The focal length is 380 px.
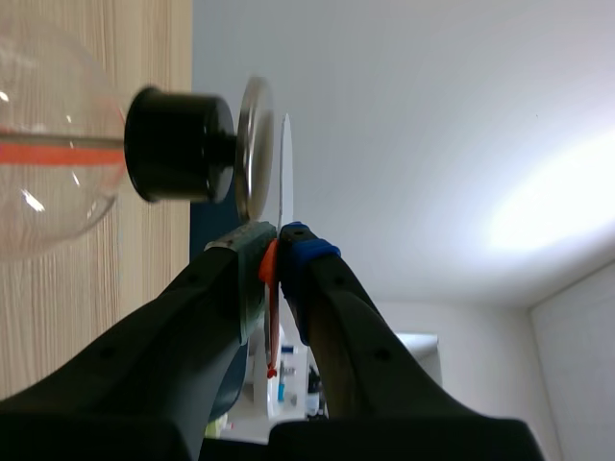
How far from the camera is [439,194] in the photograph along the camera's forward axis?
1552 mm

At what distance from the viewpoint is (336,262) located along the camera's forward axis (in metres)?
0.101

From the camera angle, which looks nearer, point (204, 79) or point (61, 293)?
point (61, 293)

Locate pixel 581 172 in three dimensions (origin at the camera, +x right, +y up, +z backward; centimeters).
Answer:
(101.0, 21.1, -139.8)

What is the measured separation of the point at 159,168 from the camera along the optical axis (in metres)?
0.116

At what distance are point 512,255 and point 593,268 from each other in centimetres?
53.0

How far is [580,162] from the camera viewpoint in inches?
53.05

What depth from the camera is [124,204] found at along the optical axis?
0.341 metres

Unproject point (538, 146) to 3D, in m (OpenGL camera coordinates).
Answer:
(0.775, 0.282, -1.282)

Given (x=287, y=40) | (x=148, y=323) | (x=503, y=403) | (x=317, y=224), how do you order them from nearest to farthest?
(x=148, y=323)
(x=287, y=40)
(x=317, y=224)
(x=503, y=403)

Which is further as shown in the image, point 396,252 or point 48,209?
point 396,252

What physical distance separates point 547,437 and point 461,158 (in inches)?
83.28

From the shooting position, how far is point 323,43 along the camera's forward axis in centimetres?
94.8

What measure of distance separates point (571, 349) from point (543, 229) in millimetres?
1061

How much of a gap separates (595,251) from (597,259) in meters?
0.128

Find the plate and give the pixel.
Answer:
(255,145)

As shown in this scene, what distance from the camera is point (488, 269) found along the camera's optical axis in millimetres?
2206

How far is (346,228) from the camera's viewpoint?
180.9 centimetres
